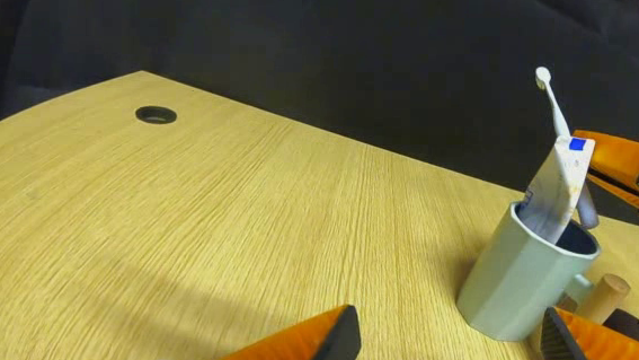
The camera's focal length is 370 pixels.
pixel (153, 178) depth from viewpoint: 33.6cm.
nearest to cam (pixel (529, 347)|pixel (478, 43)): Pixel (529, 347).
d(pixel (362, 72), pixel (153, 178)): 34.1cm.
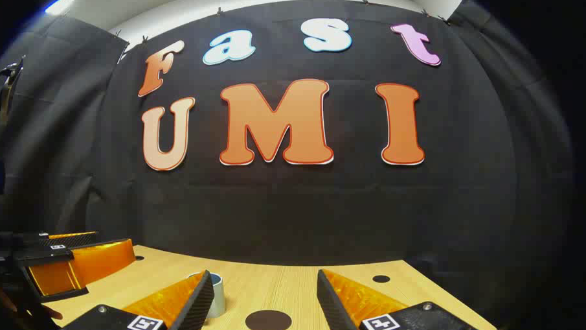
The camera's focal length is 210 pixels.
pixel (215, 85) depth from viewpoint: 65.1cm.
d(pixel (348, 137), pixel (215, 85)): 46.3cm.
